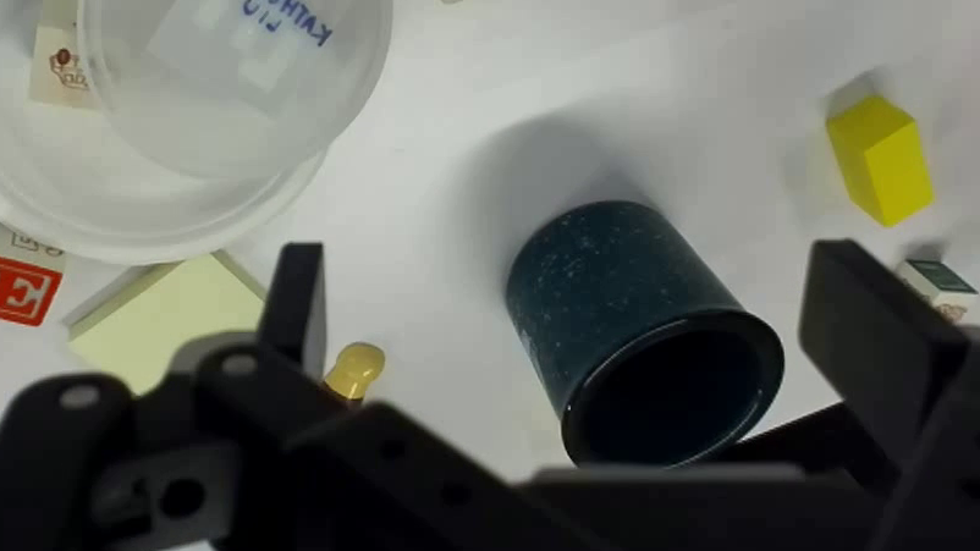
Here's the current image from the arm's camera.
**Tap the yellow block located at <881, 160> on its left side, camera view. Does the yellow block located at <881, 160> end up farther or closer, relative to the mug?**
Farther

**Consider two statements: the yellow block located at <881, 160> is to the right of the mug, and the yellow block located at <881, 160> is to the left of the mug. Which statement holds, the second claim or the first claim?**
The first claim

